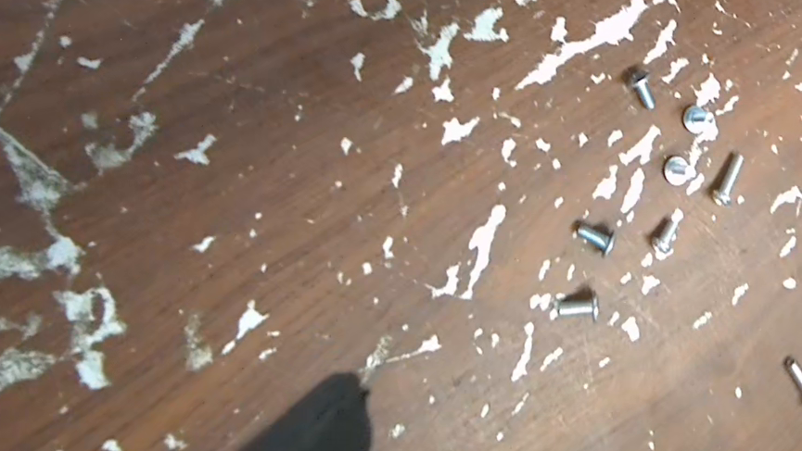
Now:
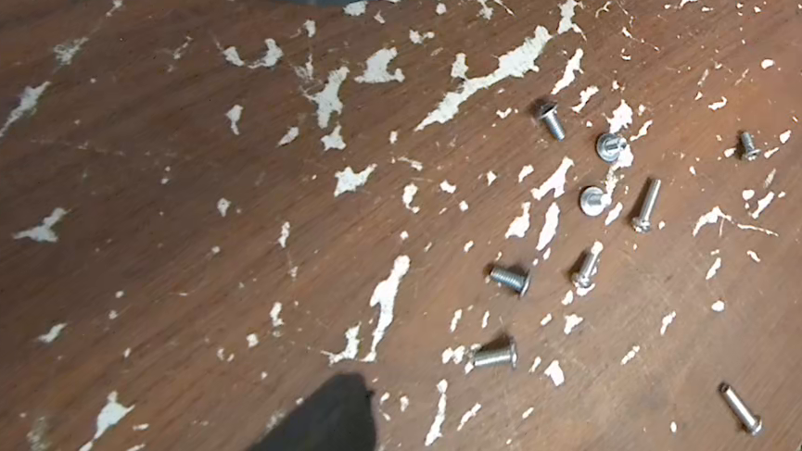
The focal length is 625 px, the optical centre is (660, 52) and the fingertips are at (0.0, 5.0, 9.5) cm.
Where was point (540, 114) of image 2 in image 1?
[632, 82]
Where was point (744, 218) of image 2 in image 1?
out of view
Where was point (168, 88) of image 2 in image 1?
[302, 33]
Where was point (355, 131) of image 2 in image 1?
[462, 85]
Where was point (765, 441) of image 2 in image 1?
out of view
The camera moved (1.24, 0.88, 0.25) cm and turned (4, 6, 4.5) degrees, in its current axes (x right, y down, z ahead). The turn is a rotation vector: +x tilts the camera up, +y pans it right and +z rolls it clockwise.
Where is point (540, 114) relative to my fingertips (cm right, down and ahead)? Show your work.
In image 1: (632, 82)
Lens distortion: small
Without the rotation = (632, 82) rotated by (-4, -6, -4.5) degrees = (570, 131)
Parallax in x = 570 − 540 = 30 px
Pixels from centre = 570 − 660 = -90 px
Depth = (focal length × move right − pixels from centre × move ahead) / parallax = (625 × 1.24 − (-90) × 0.25) / 30 = (775 − (-22.5)) / 30 = 797.5 / 30 = 26.6 cm
Right of the camera ≈ -5.1 cm
Down from the camera ≈ 2.4 cm
Offset = (right, down, depth) − fingertips = (-5.1, 2.4, 26.6) − (0.0, 5.0, 9.5) = (-5.1, -2.6, 17.1) cm
Between the fingers? no
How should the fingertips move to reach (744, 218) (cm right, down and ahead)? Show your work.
In image 1: out of view, so can't triangulate
Depth by eye ≈ 31.3 cm
Right of the camera ≈ 4.2 cm
Down from the camera ≈ 7.8 cm
Offset = (right, down, depth) − fingertips = (4.2, 7.8, 31.3) − (0.0, 5.0, 9.5) = (4.2, 2.8, 21.8) cm
Between the fingers? no
